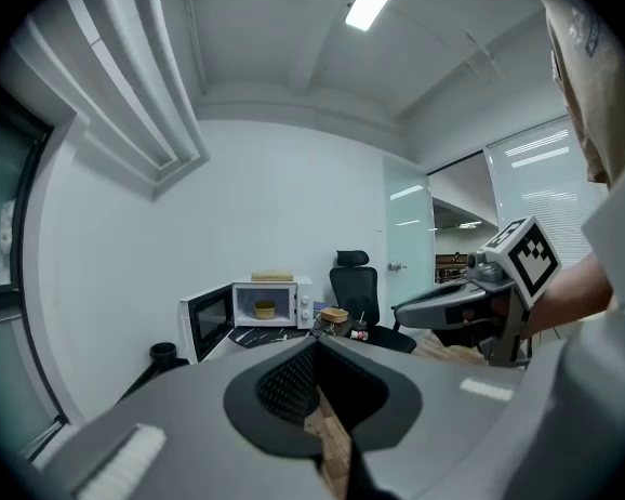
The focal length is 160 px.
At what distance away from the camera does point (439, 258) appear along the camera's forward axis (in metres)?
3.00

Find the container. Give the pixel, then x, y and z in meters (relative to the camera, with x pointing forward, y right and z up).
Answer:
(264, 310), at (0.822, -0.259, -0.318)

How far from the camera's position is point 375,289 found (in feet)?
4.89

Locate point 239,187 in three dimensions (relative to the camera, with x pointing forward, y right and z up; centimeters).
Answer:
(139.4, -66.7, 57.2)

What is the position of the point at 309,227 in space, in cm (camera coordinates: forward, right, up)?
(154.6, -2.6, 21.2)

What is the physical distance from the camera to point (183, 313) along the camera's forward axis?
1.351 feet

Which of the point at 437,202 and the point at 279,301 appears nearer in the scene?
the point at 279,301

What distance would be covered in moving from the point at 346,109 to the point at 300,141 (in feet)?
3.77

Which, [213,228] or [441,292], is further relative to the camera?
[213,228]

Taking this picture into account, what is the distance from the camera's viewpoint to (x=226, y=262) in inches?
52.06

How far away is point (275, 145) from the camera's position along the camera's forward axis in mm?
1515

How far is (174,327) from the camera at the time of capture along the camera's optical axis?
113.8cm

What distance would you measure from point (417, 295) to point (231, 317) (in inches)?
32.59

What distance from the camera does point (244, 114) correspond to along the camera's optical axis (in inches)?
59.01

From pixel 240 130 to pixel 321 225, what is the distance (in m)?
1.32

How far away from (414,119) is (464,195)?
2023 millimetres

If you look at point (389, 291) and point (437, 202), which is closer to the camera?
point (389, 291)

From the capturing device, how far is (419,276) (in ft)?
6.11
